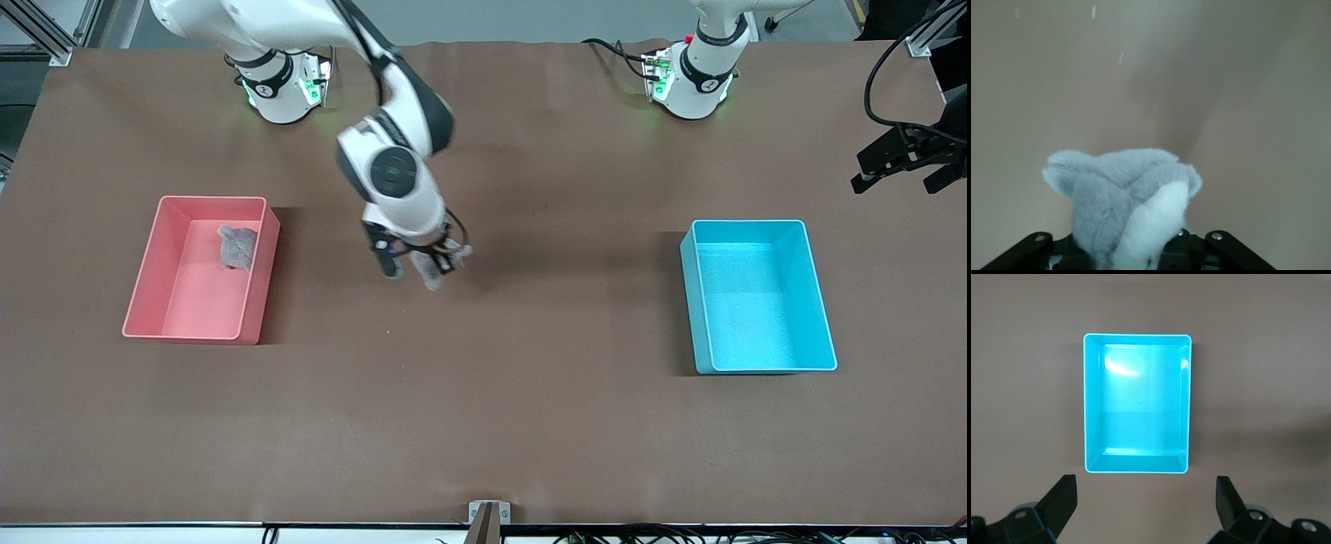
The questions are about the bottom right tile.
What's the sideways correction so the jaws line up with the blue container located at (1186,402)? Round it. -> 7 cm to the right
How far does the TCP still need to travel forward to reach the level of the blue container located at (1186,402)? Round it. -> approximately 42 cm
